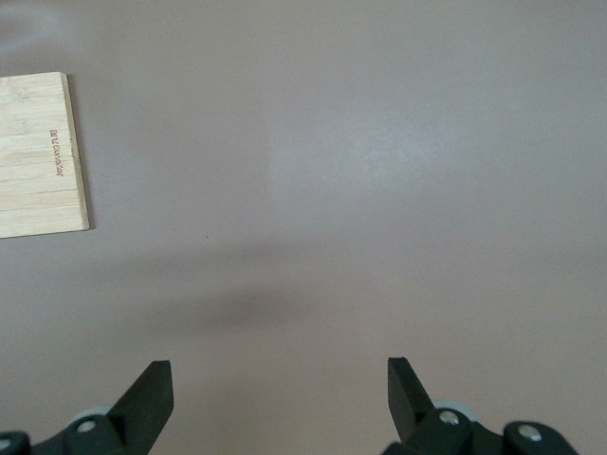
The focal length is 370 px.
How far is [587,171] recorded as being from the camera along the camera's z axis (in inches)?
21.79

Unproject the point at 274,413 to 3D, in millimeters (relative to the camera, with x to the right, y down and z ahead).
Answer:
(-51, 304, 601)

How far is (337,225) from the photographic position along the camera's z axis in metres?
0.570

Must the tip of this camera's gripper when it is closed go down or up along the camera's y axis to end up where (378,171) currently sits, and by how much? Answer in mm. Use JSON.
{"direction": "up", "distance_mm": 148}

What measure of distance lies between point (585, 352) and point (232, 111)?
673 mm

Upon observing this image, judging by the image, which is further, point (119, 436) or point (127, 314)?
point (127, 314)

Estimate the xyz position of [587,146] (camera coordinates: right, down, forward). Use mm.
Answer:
(427, -125, 550)

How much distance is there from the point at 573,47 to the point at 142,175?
0.675 m

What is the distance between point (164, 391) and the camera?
0.471ft

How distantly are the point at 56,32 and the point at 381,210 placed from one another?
1.848 ft

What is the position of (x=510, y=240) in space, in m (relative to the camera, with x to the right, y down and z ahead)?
(0.318, 0.017, 0.566)

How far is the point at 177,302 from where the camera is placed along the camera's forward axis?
0.587 meters

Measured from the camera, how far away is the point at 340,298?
581 mm

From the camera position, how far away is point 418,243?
57.0cm

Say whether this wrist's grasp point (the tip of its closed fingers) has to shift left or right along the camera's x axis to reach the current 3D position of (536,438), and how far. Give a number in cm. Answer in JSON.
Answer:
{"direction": "right", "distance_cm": 6.9}

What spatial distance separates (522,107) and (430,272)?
0.933ft

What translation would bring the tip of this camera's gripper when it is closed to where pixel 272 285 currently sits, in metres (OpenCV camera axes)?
(-0.042, 0.030, 0.417)

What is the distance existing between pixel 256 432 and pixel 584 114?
0.718m

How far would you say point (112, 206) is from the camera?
1.883 ft

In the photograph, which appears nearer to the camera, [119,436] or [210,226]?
[119,436]

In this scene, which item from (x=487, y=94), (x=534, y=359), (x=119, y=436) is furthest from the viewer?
(x=534, y=359)

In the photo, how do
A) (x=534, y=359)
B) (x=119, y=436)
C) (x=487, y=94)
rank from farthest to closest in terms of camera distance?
(x=534, y=359) > (x=487, y=94) > (x=119, y=436)

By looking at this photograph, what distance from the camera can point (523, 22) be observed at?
0.536 m

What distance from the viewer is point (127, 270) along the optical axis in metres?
0.583

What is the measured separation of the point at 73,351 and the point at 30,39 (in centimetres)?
49.2

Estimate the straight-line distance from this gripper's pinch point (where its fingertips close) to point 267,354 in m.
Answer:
0.454

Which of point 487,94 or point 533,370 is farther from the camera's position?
point 533,370
